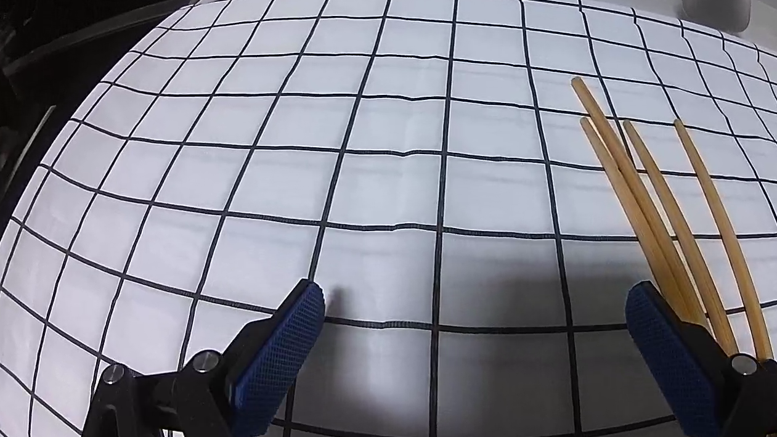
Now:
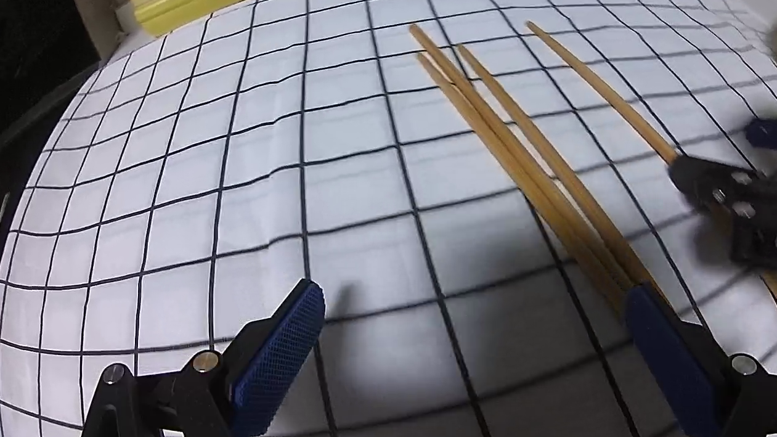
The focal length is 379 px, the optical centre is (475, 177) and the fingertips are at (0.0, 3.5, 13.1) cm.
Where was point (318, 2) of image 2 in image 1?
[467, 12]
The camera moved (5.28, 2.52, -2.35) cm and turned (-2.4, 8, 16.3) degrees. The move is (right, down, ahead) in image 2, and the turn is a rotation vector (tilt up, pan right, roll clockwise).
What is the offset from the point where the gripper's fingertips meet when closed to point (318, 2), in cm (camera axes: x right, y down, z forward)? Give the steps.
Match in image 1: (467, 12)
Lens distortion: too large to triangulate
Depth ≈ 25.9 cm
Right of the camera ≈ -12.5 cm
Down from the camera ≈ -13.9 cm
Offset = (right, down, depth) - fingertips = (-12.5, -13.9, 25.9) - (0.0, 3.5, 13.1) = (-12.5, -17.4, 12.8) cm
Would closing now pinch that exact spot? no
